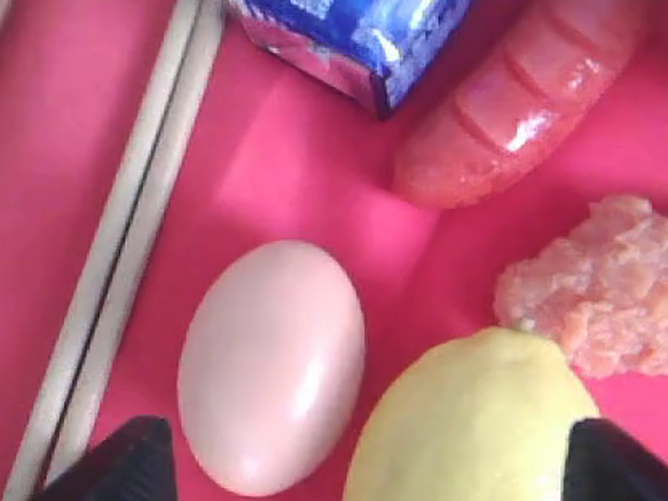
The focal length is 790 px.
Q: Would a 170mm advance along the gripper axis leave the fingertips short of the level of the sausage seen at [582, 29]? True or false?
A: false
Q: Which lateral side of the sausage seen at [582, 29], as seen in the photo, are the fingertips on?
A: left
